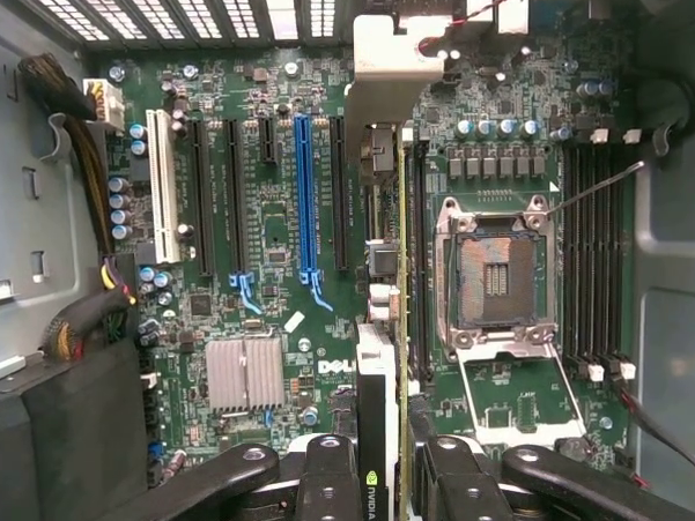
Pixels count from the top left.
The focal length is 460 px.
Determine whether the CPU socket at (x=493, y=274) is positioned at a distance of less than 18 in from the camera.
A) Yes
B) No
A
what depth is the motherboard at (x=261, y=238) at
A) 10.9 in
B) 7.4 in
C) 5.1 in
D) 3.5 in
A
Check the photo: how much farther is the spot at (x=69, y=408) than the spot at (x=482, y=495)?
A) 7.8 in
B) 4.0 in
B
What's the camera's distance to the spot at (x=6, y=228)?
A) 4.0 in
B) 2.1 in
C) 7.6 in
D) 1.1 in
C
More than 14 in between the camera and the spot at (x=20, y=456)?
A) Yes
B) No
B
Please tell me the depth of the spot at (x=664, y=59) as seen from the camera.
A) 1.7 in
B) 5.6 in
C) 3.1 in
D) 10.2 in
D
